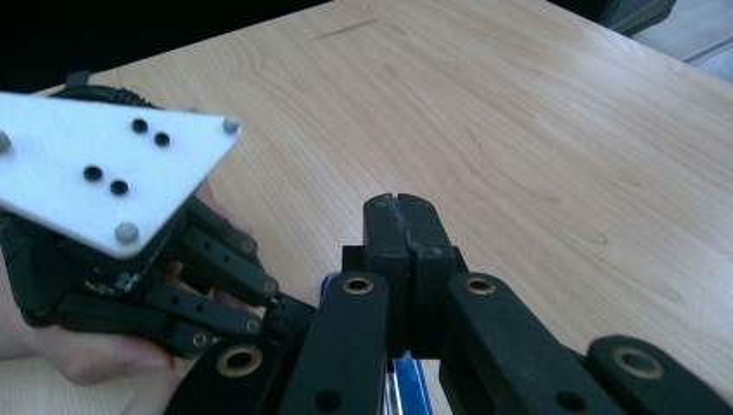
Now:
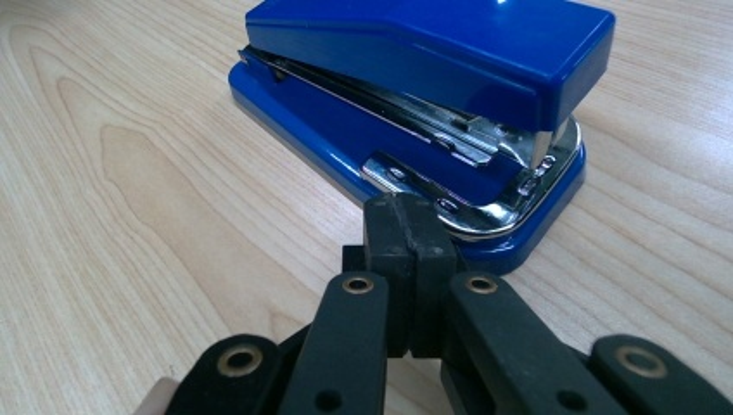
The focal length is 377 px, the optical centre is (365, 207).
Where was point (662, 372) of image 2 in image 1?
on the gripper
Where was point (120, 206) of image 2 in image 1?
hidden
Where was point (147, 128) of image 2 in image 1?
hidden
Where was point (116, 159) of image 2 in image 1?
hidden
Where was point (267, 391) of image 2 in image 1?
on the gripper
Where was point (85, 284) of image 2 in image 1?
out of view
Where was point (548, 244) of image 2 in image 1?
out of view
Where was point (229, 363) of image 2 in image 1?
on the gripper
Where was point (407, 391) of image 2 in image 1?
out of view
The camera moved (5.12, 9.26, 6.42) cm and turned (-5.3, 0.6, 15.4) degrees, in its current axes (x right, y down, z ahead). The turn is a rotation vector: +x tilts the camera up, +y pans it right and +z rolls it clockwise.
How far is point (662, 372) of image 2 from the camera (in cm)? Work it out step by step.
Same point in image 1: it moves with the camera, so can't triangulate
Estimated depth ≈ 5.3 cm
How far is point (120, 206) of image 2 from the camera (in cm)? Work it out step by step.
Same point in image 1: hidden, so can't triangulate
Estimated depth ≈ 14.3 cm
